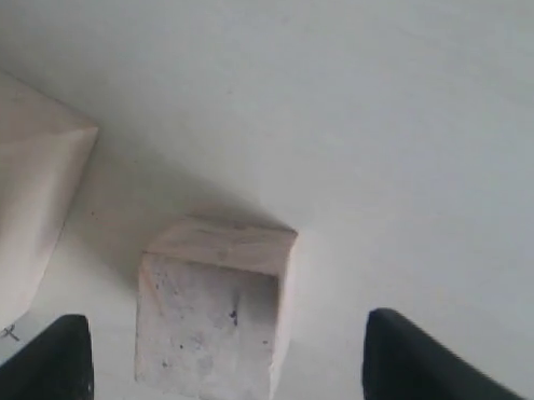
What advance is still needed to bring the fingertips level with the small pale wooden cube at (213,305) (inches)? -> 0.7
